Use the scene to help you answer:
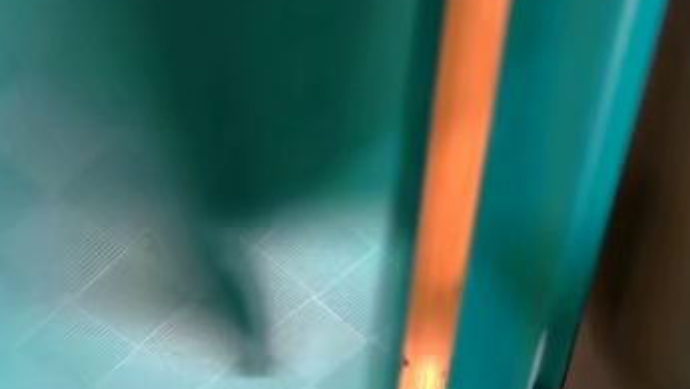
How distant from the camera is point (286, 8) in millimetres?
85

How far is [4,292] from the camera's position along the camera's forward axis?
0.100 meters

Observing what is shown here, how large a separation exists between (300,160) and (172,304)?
0.031 m

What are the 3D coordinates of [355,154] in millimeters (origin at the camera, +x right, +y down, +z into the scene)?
(2, -6, 95)

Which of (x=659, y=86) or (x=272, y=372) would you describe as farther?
(x=272, y=372)

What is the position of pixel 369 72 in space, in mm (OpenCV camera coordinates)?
(4, -17, 89)

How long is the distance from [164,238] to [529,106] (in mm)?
56

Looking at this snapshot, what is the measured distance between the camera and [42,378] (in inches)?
4.21

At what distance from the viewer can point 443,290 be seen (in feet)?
0.298

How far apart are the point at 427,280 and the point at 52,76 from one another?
5.7cm

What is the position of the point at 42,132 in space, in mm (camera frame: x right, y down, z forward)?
(-40, -8, 89)

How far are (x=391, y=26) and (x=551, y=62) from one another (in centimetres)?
2.2

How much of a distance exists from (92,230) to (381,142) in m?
0.044

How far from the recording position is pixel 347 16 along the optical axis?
0.086m

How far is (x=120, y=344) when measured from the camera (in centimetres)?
10.5

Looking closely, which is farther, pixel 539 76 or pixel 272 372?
pixel 272 372

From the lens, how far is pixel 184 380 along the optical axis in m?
0.109

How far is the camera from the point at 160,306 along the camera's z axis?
103 millimetres

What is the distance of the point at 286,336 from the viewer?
0.107m

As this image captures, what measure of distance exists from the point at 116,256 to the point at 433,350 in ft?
0.161
